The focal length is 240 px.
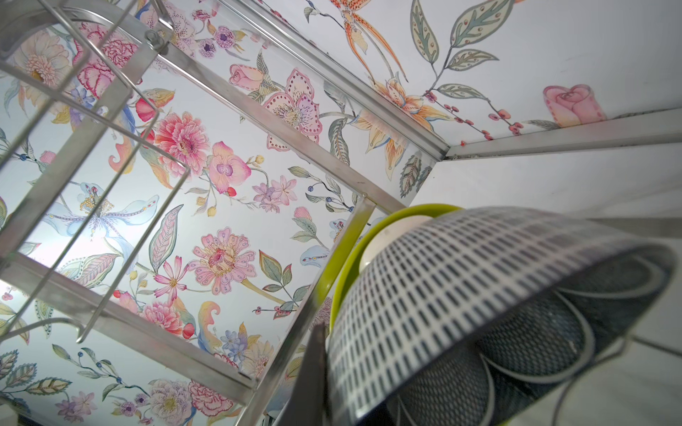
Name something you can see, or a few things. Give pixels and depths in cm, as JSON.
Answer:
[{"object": "dark navy bowl", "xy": [480, 295], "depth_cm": 4.6}]

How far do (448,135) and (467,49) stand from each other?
8.39 inches

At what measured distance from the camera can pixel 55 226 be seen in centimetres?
53.0

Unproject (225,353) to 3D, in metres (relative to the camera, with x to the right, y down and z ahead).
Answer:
(-0.264, 0.350, 0.589)

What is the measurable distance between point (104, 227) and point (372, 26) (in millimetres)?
667

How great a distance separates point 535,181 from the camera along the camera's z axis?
0.796 feet

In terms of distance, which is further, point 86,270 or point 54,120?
point 86,270

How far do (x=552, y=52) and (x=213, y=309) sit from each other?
706mm

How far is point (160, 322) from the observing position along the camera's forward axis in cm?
57.2

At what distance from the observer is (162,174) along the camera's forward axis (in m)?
0.529

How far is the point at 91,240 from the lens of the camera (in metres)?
0.539

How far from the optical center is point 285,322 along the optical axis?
0.584m

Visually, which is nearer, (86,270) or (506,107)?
(506,107)

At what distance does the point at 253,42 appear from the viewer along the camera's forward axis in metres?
0.501

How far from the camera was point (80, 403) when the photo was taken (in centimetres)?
58.8

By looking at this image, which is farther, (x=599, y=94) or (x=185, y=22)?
(x=185, y=22)

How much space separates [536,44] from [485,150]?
188mm

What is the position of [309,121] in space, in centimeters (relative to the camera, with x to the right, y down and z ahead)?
(-4.9, -16.6, 52.6)
